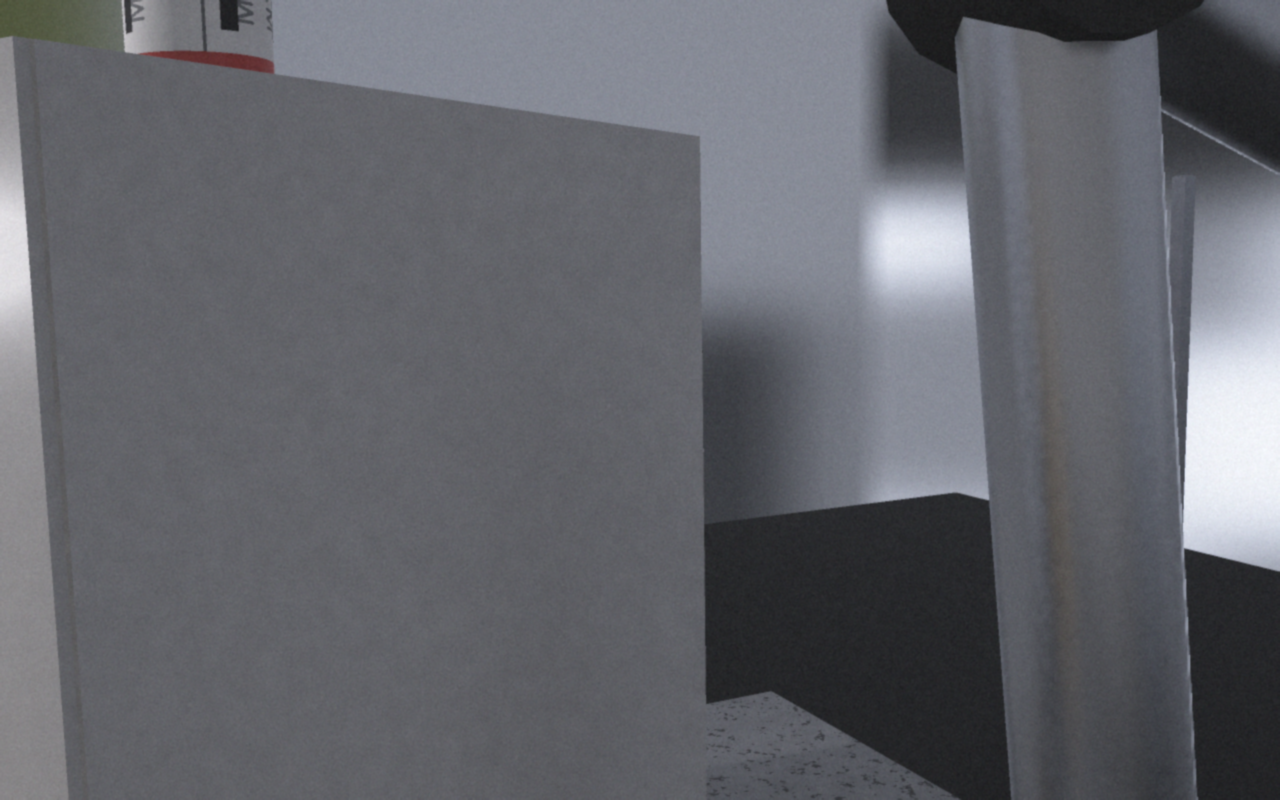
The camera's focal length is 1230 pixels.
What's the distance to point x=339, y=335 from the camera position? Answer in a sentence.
The camera depth at point x=339, y=335 is 59.3 cm.
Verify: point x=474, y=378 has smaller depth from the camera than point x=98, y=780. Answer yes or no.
No.
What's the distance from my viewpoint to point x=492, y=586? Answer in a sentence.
The camera is separated from point x=492, y=586 by 70.2 cm.
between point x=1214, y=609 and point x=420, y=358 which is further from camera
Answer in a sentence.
Of point x=1214, y=609 and point x=420, y=358, the one farther from the camera is point x=1214, y=609.
